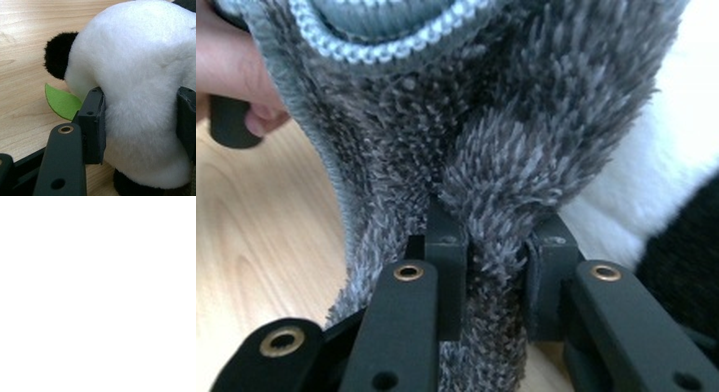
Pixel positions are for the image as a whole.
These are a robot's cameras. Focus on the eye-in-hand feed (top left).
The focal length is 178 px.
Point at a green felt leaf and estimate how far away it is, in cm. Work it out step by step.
Location: (60, 101)
Edge pixels: (54, 111), (65, 92)
Size in pixels = sqrt((65 - 54)**2 + (111 - 92)**2) = 22 px
Real size ~ 1.8 cm
Depth = focal length * real size / size in pixels = 178 * 1.8 / 22 = 14.6 cm
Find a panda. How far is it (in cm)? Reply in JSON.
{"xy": [141, 122], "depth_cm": 8.8}
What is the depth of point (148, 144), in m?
0.09
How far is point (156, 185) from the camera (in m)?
0.09
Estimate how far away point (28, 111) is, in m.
0.15
